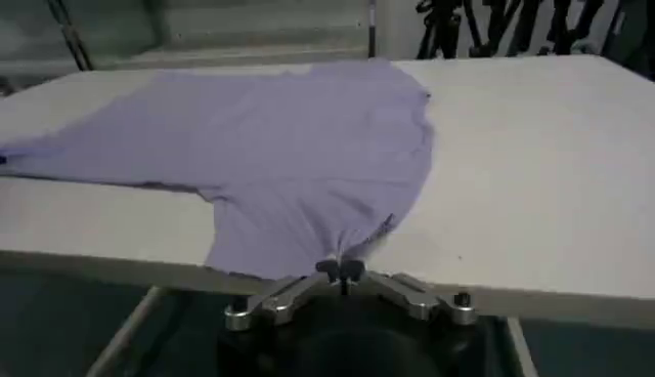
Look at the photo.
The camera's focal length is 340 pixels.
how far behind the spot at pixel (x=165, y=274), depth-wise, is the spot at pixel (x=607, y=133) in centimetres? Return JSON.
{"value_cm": 11.2}
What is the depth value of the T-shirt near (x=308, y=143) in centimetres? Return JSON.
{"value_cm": 42.5}
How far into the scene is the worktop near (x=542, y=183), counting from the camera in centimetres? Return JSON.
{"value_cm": 32.6}
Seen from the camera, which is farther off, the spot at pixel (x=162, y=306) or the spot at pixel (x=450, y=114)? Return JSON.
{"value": "spot at pixel (x=162, y=306)"}
